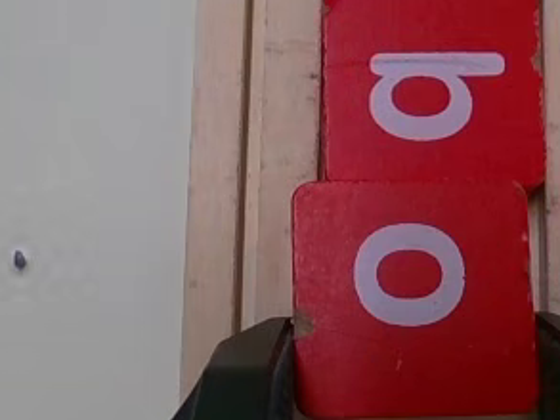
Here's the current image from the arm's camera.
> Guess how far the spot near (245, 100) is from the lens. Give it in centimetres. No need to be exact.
12 centimetres
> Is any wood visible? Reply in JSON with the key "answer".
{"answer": "yes"}
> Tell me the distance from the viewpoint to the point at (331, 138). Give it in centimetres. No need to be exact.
10 centimetres
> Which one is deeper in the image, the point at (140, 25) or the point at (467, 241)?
the point at (140, 25)
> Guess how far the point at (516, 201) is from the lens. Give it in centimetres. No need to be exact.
9 centimetres
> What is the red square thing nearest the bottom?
It is a red tile with a pale letter "o" on it.
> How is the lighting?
Somewhat dim but even.
